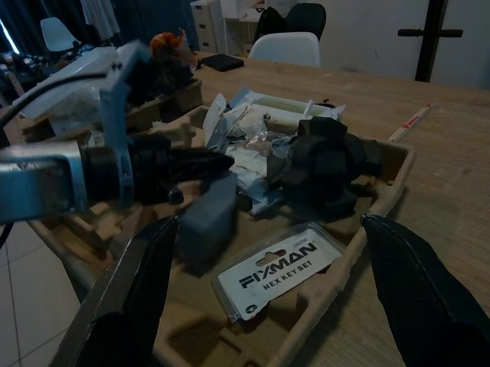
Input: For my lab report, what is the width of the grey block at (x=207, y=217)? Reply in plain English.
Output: I'd put it at 52 mm.
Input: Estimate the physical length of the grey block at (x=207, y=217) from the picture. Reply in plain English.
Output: Estimated 102 mm.
